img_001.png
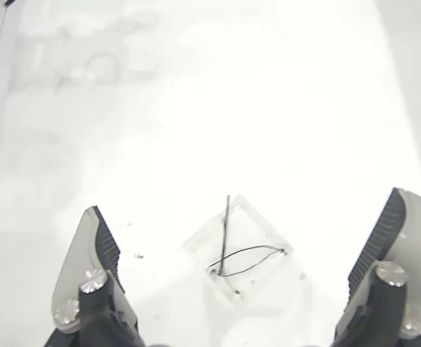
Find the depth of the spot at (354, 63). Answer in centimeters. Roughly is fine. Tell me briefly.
38 cm from the camera.
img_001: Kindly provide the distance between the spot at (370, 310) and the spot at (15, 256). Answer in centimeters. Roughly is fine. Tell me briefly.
42 cm
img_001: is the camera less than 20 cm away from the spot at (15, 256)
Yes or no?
no
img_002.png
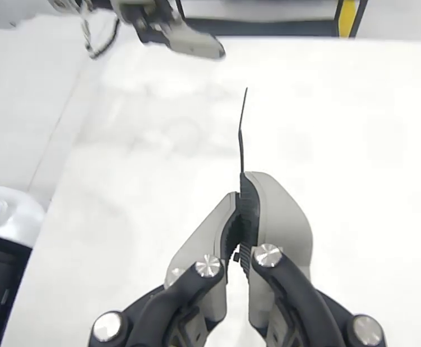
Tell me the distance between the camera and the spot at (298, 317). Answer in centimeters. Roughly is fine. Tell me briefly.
About 6 cm.
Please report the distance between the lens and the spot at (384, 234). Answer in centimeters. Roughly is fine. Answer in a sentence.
The depth is 27 cm.
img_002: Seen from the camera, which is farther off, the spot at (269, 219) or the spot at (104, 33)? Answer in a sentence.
That's the spot at (104, 33).
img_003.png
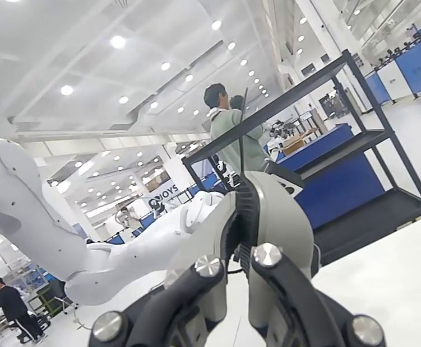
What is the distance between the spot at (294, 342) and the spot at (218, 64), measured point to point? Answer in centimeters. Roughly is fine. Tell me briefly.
Roughly 670 cm.
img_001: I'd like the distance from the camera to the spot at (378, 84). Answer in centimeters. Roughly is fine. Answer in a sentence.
That's 37 cm.
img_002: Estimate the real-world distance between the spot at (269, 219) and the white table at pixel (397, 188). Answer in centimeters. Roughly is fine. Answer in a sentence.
It's about 27 cm.
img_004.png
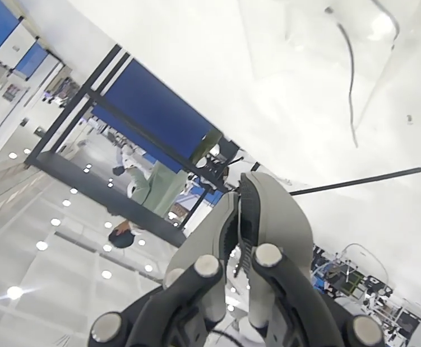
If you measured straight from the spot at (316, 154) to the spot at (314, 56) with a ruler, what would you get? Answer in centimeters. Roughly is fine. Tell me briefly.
Around 19 cm, point to point.
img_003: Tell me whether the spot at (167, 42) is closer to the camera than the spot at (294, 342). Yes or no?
no
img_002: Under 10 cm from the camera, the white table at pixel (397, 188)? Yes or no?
no
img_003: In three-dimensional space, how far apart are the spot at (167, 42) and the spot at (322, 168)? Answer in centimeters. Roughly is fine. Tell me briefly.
About 468 cm, straight-line.
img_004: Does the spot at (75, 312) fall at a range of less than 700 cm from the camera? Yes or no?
yes
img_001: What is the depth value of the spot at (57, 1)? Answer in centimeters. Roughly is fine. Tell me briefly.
Looks like 49 cm.
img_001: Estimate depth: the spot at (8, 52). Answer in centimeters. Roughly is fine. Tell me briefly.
Maybe 130 cm.
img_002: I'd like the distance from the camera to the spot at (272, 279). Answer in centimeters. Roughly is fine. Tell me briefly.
Approximately 8 cm.
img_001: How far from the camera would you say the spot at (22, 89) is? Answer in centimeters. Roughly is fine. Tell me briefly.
43 cm, roughly.
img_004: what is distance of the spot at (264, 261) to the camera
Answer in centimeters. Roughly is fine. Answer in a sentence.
The spot at (264, 261) sits about 8 cm away.
